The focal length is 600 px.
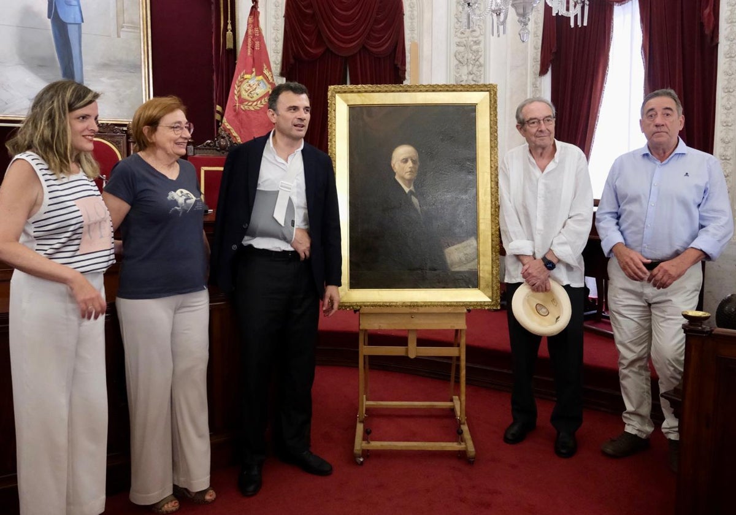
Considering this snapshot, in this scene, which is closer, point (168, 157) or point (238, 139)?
point (168, 157)

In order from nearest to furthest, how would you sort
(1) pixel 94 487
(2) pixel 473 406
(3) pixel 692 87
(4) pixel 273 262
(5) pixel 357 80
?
(1) pixel 94 487, (4) pixel 273 262, (2) pixel 473 406, (3) pixel 692 87, (5) pixel 357 80

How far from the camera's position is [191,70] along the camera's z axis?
597 cm

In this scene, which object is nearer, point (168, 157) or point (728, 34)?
point (168, 157)

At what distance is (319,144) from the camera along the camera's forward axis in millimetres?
6148

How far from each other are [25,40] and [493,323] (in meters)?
4.63

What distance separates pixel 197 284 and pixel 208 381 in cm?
72

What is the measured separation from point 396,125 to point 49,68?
3.87 meters

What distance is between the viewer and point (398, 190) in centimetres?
292

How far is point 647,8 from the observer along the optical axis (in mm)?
4934

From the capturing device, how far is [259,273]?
8.46 feet

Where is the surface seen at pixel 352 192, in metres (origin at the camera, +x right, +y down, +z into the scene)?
(-0.08, -0.32, 2.92)

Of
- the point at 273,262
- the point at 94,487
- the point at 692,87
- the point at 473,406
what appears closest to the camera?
the point at 94,487

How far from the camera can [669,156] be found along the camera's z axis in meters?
2.84

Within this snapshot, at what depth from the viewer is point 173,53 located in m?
5.84

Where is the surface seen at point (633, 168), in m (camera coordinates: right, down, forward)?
(1.29, -0.43, 2.92)

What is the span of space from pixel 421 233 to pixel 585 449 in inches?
55.0

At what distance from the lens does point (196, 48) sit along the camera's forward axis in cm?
596

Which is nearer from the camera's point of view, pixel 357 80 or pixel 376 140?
pixel 376 140

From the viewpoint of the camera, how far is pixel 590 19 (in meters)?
5.38

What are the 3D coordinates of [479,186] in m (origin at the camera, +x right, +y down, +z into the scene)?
(0.54, -0.35, 2.92)

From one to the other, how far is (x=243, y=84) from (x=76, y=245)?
3.78m

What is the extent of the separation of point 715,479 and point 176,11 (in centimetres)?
575
